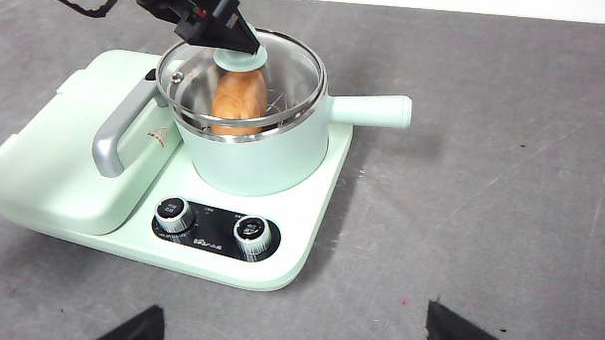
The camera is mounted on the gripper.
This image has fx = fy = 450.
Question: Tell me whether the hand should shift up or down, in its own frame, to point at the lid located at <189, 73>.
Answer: up

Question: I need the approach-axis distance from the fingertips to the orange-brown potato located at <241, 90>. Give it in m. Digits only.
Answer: 0.335

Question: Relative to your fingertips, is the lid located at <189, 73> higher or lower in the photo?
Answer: higher

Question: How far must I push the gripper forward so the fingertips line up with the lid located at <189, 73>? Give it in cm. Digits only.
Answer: 36.4

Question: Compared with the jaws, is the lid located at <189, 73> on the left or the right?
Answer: left

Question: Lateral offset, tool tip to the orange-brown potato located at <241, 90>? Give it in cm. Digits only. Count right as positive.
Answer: -5.1

